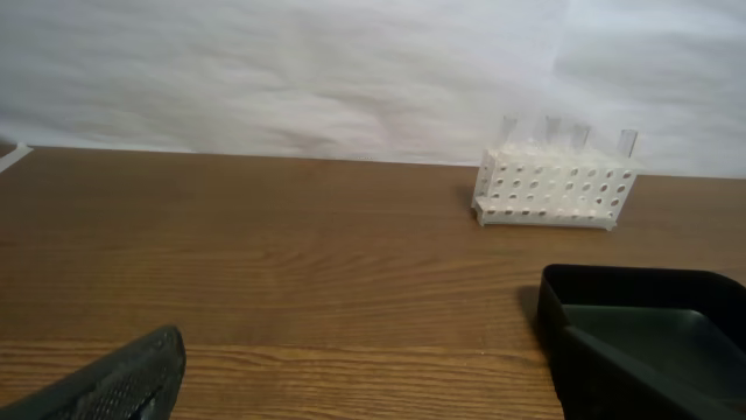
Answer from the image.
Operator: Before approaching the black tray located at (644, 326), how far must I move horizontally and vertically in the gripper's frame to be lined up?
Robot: 0.243 meters to the right and 0.173 meters down
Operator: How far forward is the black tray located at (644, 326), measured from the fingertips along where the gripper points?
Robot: 0.204 meters
